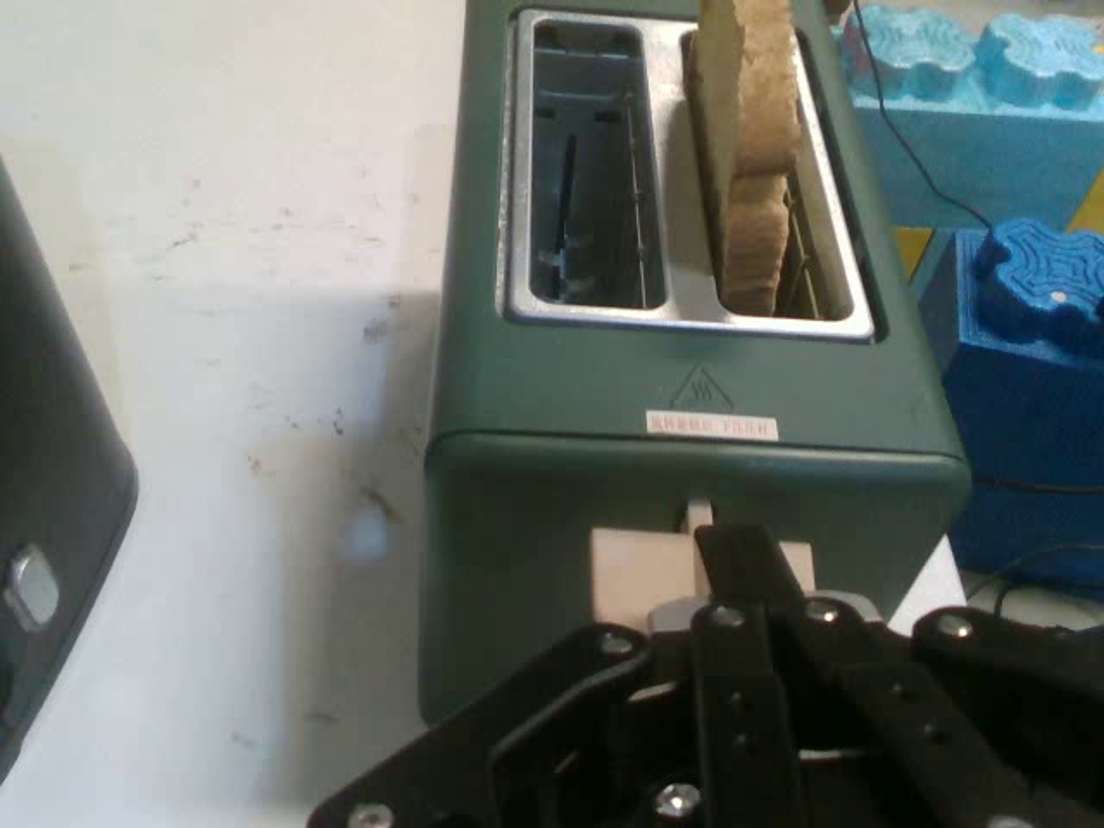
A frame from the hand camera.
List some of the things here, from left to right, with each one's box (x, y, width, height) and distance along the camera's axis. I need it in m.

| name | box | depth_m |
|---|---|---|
| green toaster | [419, 0, 550, 721] | 0.241 |
| bread slice | [688, 0, 112, 316] | 0.245 |
| blue plastic block | [840, 5, 264, 223] | 1.047 |
| blue plastic block | [921, 221, 183, 364] | 0.831 |

